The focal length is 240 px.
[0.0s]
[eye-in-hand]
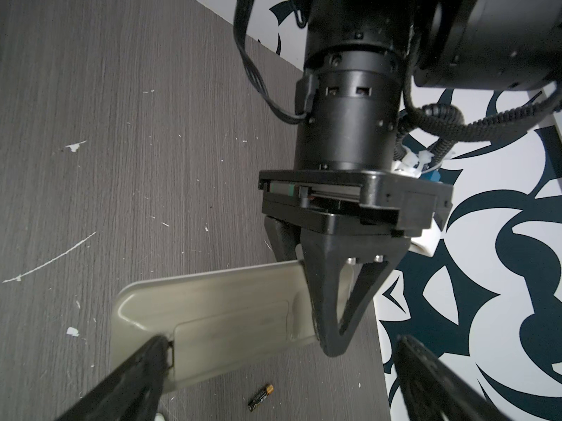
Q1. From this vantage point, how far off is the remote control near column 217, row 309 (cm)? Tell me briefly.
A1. About 10.7 cm from the camera.

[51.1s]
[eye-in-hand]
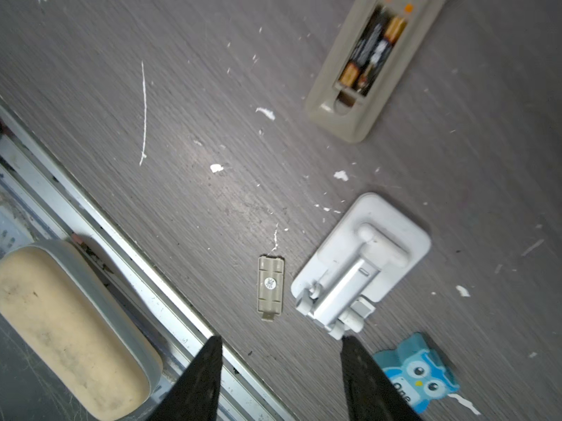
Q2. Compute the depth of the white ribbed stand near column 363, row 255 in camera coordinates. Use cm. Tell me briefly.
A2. Looks like 17.8 cm.

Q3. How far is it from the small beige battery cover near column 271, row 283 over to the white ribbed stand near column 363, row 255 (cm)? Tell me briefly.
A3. roughly 9.0 cm

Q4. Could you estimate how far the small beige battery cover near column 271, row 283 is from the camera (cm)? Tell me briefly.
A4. Looks like 22.2 cm.

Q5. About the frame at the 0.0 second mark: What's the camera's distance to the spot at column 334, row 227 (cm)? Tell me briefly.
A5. It's about 10.6 cm away.

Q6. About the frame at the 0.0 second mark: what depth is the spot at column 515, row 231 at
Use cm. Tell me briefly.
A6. 45.4 cm.

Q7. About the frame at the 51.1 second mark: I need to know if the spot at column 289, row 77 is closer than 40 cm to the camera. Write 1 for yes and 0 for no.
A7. 1

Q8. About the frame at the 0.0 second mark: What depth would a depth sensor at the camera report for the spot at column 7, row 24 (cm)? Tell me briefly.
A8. Approximately 26.7 cm.

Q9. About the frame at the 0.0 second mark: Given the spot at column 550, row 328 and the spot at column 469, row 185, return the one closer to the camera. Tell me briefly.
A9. The closer one is the spot at column 550, row 328.

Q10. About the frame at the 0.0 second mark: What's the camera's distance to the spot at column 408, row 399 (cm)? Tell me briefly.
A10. Maybe 8.4 cm.

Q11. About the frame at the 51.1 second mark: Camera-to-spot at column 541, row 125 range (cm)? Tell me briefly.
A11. Estimated at 16.0 cm.

